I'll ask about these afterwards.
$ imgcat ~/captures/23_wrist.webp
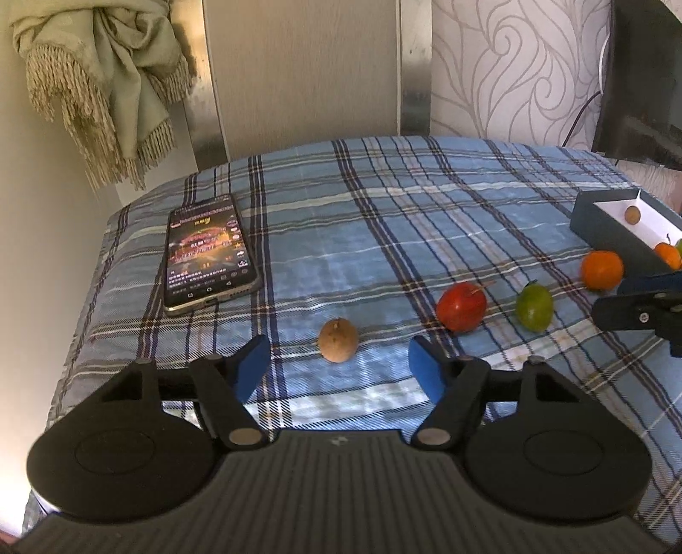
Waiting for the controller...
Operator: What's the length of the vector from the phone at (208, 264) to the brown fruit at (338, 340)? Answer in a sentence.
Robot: Between the phone at (208, 264) and the brown fruit at (338, 340), the distance is 134 mm.
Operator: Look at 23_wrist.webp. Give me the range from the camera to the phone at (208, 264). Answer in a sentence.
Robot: Seen from the camera, the phone at (208, 264) lies at a depth of 241 mm.
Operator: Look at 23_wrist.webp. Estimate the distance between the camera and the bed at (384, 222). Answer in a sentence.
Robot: The bed at (384, 222) is at a depth of 287 mm.
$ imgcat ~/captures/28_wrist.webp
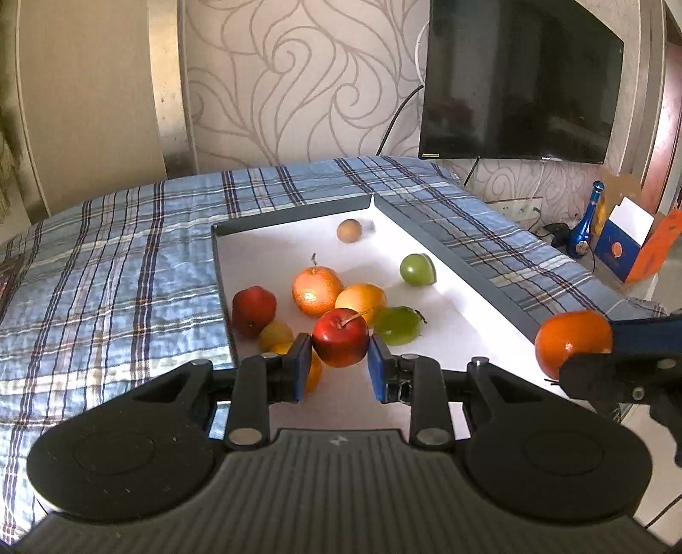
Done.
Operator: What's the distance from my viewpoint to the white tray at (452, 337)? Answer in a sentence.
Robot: Along the camera's viewing axis, the white tray at (452, 337) is 219 mm out.
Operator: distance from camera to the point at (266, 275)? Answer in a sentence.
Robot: The point at (266, 275) has a depth from the camera of 276 mm.
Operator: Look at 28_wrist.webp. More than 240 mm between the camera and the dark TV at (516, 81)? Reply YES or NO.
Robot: YES
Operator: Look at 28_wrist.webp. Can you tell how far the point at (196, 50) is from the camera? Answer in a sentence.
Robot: From where the picture was taken, the point at (196, 50) is about 433 mm away.
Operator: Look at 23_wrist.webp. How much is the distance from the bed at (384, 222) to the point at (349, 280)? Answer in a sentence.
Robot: The vector from the bed at (384, 222) to the point at (349, 280) has a length of 83 mm.
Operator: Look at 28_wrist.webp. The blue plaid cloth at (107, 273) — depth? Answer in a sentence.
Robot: From the lens, the blue plaid cloth at (107, 273) is about 284 mm away.
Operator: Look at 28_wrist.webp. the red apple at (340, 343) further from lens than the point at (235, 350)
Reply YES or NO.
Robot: NO
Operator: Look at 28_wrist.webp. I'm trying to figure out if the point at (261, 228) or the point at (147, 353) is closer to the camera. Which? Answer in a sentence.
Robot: Depth-wise, of the point at (261, 228) and the point at (147, 353), the nearer is the point at (147, 353).
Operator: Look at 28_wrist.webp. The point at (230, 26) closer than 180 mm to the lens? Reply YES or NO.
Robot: NO
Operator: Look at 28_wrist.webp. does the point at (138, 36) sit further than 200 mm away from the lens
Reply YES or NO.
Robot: YES
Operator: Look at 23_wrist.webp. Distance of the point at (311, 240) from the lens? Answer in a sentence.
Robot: The point at (311, 240) sits 272 mm from the camera.
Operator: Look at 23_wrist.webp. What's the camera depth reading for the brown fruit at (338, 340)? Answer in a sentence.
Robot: As far as I can tell, the brown fruit at (338, 340) is 168 mm from the camera.
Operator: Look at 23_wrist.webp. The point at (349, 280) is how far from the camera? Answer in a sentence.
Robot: The depth of the point at (349, 280) is 230 mm.
